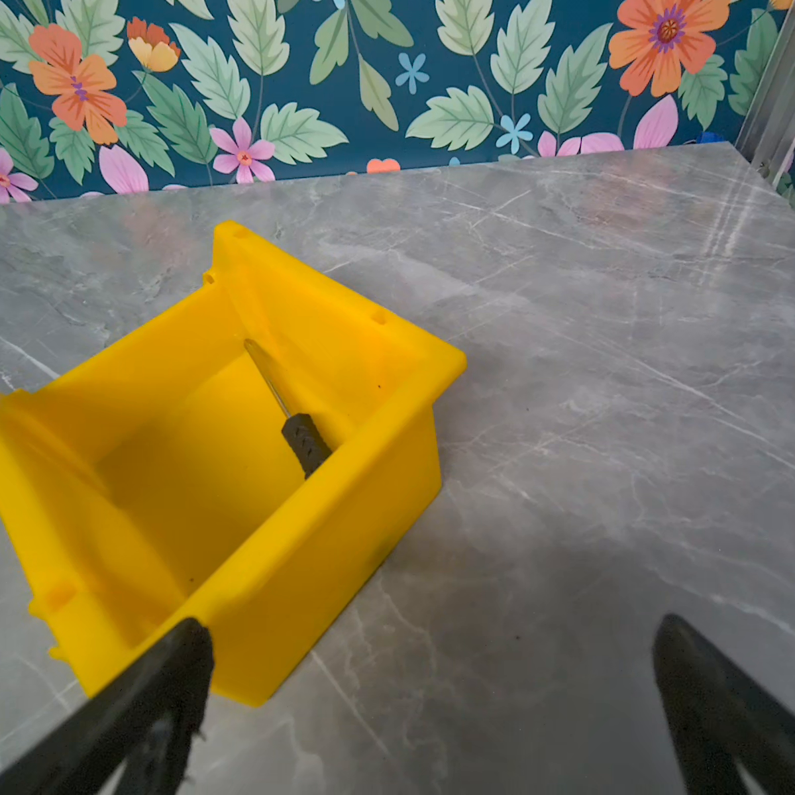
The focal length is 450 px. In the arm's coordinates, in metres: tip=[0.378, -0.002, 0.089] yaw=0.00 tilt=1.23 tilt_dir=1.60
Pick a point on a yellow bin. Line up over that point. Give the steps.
Yellow bin: at (165, 515)
Going straight down, the gripper lands at: (432, 710)
Error right in the image: about -0.118 m
Error up in the image: about 0.072 m
Image right, in the arm's axes = (cos(yaw), sin(yaw)) = (cos(0.00), sin(0.00)) = (1.000, 0.000)
Image up, in the arm's axes = (-sin(yaw), cos(yaw)) = (0.000, 1.000)
Move = error right * image right + error up * image up = -0.118 * (1.000, 0.000) + 0.072 * (0.000, 1.000) = (-0.118, 0.072) m
Target = tip + move = (0.378, -0.002) + (-0.118, 0.072) = (0.260, 0.070) m
Distance to move = sqrt((-0.118)^2 + 0.072^2) = 0.138 m
Already lined up (within 0.02 m)? 0.138 >= 0.02, so no
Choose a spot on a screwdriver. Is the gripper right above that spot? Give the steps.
Screwdriver: at (302, 434)
Going straight down, the gripper lands at: (432, 710)
Error right in the image: about -0.054 m
Error up in the image: about 0.097 m
Image right, in the arm's axes = (cos(yaw), sin(yaw)) = (cos(0.00), sin(0.00)) = (1.000, 0.000)
Image up, in the arm's axes = (-sin(yaw), cos(yaw)) = (0.000, 1.000)
Move = error right * image right + error up * image up = -0.054 * (1.000, 0.000) + 0.097 * (0.000, 1.000) = (-0.054, 0.097) m
Target = tip + move = (0.378, -0.002) + (-0.054, 0.097) = (0.324, 0.095) m
Distance to move = sqrt((-0.054)^2 + 0.097^2) = 0.111 m
Lined up (within 0.02 m)? 0.111 >= 0.02, so no
